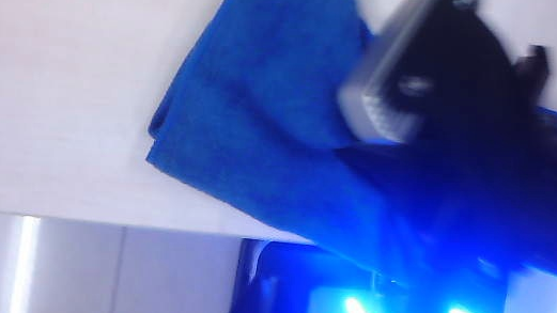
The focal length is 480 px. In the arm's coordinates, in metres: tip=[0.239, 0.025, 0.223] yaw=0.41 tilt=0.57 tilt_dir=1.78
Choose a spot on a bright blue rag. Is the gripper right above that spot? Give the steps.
Bright blue rag: pixel (247, 128)
Going straight down, the gripper lands at: (254, 173)
Offset right in the picture ≈ -0.004 m
Offset up in the picture ≈ 0.025 m
Picture right, in the arm's axes = (cos(yaw), sin(yaw)) = (cos(0.41), sin(0.41)) = (0.917, 0.399)
Picture up, in the arm's axes = (-sin(yaw), cos(yaw)) = (-0.399, 0.917)
Move = offset right × picture right + offset up × picture up = -0.004 × (0.917, 0.399) + 0.025 × (-0.399, 0.917) = (-0.014, 0.021) m
Target = tip + move = (0.239, 0.025) + (-0.014, 0.021) = (0.225, 0.046) m
Length of the move = √((-0.014)² + 0.021²) = 0.025 m
Lined up (within 0.02 m)? 0.025 ≥ 0.02, so no
